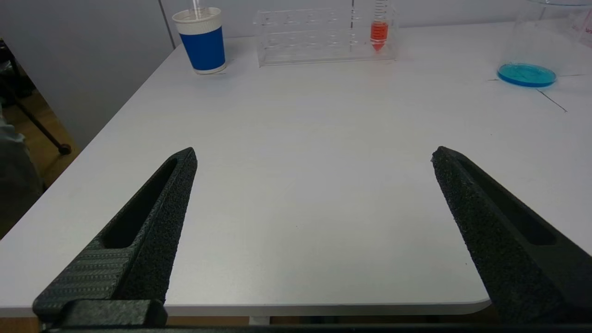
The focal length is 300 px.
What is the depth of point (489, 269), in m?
0.09
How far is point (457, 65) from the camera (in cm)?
47.4
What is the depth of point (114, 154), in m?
0.36
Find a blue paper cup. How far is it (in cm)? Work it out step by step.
Position in the image: (200, 30)
Edges: (197, 18), (203, 73)
Size in the image = √((203 − 197)² + (73 − 18)²) = 55 px
True size ≈ 9.1 cm
Distance from the camera = focal length × true size / size in the image = 300 × 9.1 / 55 = 49.6 cm
